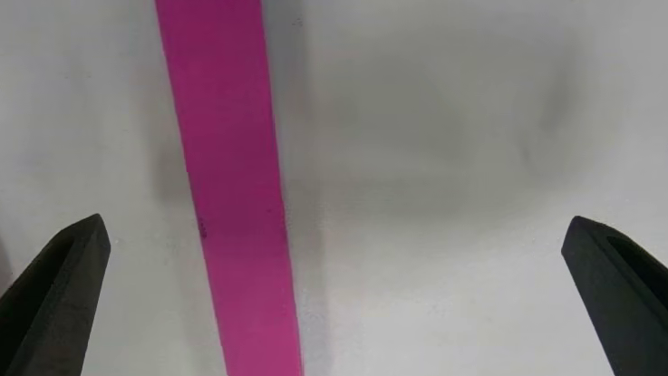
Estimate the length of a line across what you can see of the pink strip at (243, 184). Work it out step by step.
Physical size ≈ 2.0 cm
Edge pixels: (191, 194), (280, 178)
Size in the image = √((280 − 191)² + (194 − 178)²) = 90 px
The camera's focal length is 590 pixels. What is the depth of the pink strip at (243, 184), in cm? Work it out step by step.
Depth = focal length × physical size ÷ size in the image = 590 × 2.0 ÷ 90 = 13.1 cm
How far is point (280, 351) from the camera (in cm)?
15.1
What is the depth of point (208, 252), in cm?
13.5
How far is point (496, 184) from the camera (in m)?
0.141
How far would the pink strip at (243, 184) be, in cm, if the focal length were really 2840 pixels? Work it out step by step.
Depth = focal length × physical size ÷ size in the image = 2840 × 2.0 ÷ 90 = 63.1 cm
